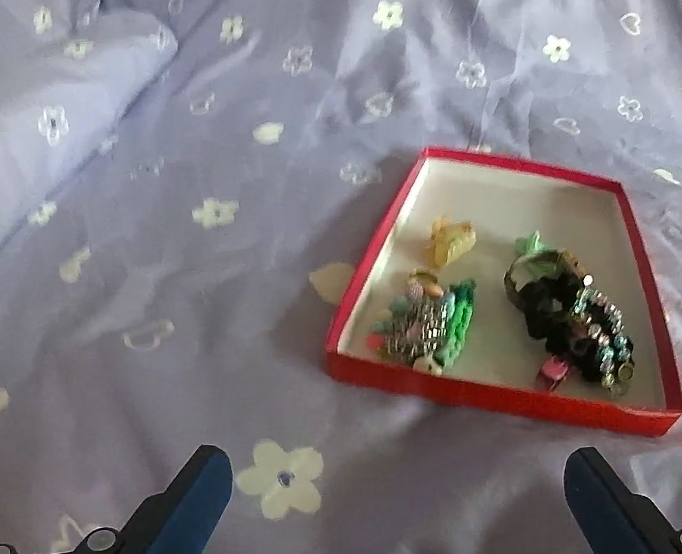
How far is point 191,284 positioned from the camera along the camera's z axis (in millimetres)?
305

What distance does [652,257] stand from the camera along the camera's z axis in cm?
31.1

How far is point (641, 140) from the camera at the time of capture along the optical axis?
45.7 centimetres

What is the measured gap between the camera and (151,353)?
25.4 centimetres

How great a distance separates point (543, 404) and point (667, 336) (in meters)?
0.107

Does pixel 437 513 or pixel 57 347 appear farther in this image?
pixel 57 347

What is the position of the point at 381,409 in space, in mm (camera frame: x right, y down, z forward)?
(21, 71, 222)

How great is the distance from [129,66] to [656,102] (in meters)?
0.768

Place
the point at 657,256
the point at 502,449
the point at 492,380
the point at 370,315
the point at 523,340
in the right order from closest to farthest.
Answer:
the point at 502,449
the point at 492,380
the point at 523,340
the point at 370,315
the point at 657,256

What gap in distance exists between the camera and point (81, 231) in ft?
1.211

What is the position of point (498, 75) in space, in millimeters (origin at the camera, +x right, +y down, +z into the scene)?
(205, -287, 515)

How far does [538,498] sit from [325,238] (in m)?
0.247

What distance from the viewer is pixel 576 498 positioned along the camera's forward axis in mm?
87

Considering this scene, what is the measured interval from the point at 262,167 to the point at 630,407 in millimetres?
387

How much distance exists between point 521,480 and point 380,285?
0.567ft

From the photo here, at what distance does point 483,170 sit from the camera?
416 millimetres

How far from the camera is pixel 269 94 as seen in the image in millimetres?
530

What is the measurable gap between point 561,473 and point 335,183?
0.319 meters

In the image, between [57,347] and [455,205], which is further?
[455,205]

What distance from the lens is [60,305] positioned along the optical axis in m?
0.293

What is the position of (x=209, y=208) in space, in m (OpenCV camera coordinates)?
(-0.123, -0.065, 0.380)

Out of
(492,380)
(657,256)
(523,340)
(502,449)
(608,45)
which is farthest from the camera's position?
(608,45)

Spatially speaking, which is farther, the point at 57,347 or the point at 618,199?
the point at 618,199
